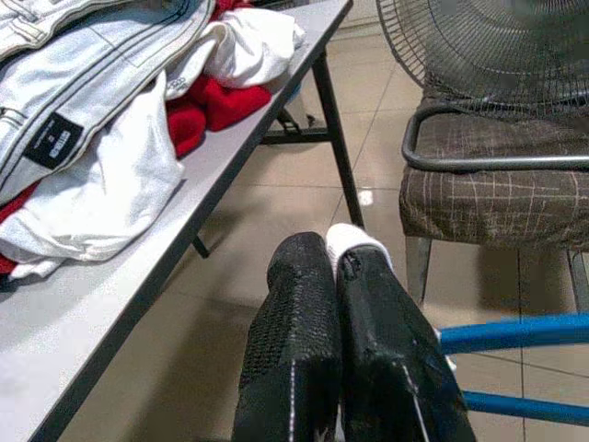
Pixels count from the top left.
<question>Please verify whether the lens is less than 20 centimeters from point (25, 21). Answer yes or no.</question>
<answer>No.</answer>
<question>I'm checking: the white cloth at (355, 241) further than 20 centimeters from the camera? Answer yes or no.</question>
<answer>No.</answer>
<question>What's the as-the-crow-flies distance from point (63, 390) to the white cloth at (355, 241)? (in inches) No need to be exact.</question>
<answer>8 inches.</answer>
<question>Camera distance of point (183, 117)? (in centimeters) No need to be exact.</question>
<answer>35 centimeters.</answer>
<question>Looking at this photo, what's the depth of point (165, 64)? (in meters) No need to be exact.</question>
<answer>0.32 meters.</answer>
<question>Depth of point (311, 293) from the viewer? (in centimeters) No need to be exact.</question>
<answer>7 centimeters.</answer>
